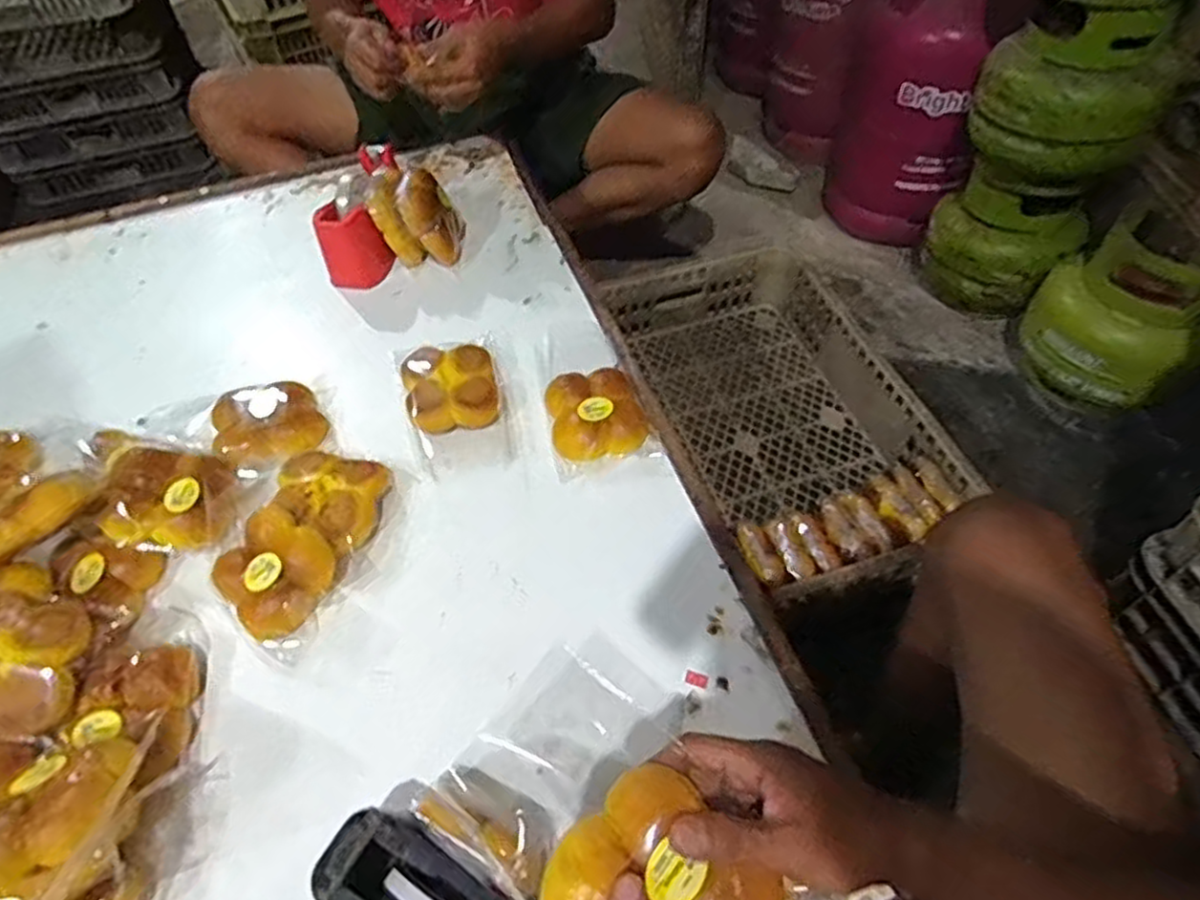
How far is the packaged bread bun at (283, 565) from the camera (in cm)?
70.0
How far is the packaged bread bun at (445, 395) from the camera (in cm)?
83.4
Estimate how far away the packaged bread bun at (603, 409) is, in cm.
82.2
